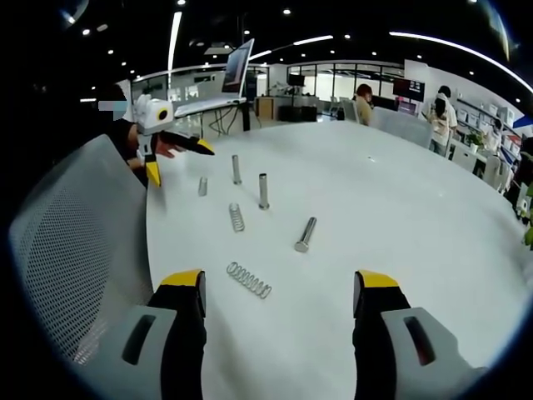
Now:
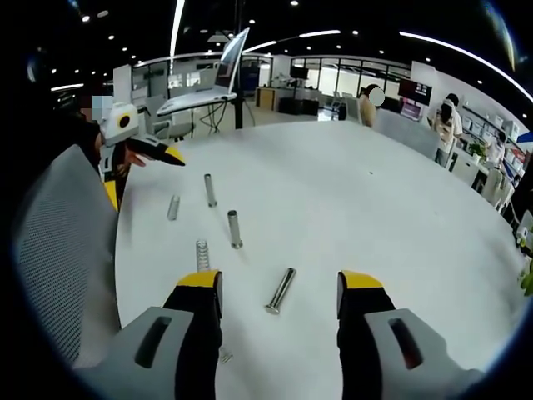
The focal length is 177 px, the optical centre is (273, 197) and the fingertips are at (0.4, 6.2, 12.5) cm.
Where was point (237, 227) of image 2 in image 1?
[266, 189]
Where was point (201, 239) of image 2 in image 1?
[233, 203]
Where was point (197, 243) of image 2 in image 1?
[230, 207]
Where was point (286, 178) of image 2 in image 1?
[298, 163]
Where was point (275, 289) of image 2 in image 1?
[301, 233]
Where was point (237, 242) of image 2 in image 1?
[265, 204]
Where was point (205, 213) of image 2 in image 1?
[231, 189]
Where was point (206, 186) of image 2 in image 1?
[233, 165]
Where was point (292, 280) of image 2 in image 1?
[315, 225]
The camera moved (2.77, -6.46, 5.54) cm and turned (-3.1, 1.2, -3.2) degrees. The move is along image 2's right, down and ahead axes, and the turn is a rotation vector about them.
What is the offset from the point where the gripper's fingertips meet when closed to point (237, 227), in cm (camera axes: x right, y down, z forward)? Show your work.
Same point in image 1: (266, 189)
Lens distortion: small
With the camera's turn undone = (266, 189) rotated by (3.1, -1.2, 3.2) degrees = (263, 179)
Parallax in y = 179 - 227 = -48 px
Pixels from centre = 179 - 197 = -18 px
Depth = (focal length × move down - pixels from centre × move ahead) / parallax = (177 × (-6.46) - (-18) × 5.54) / (-48) = (-1143.42 - (-99.72)) / (-48) = -1043.7 / (-48) = 21.7 cm
Right of the camera = (x - centre x) × depth / focal length = (237 - 273) × 21.7 / 177 = -4.4 cm
Down from the camera = (y - centre y) × depth / focal length = (227 - 197) × 21.7 / 177 = 3.7 cm
From the fingertips = (right, down, depth) - fingertips = (-4.4, 3.7, 21.7) - (0.4, 6.2, 12.5) = (-4.8, -2.5, 9.2) cm
Between the fingers? no
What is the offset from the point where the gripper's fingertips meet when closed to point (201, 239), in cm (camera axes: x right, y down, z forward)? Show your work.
Same point in image 1: (233, 203)
Lens distortion: too large to triangulate
Depth by eye ≈ 22.9 cm
Right of the camera ≈ -10.2 cm
Down from the camera ≈ 6.0 cm
From the fingertips = (right, down, depth) - fingertips = (-10.2, 6.0, 22.9) - (0.4, 6.2, 12.5) = (-10.6, -0.2, 10.4) cm
Between the fingers? no
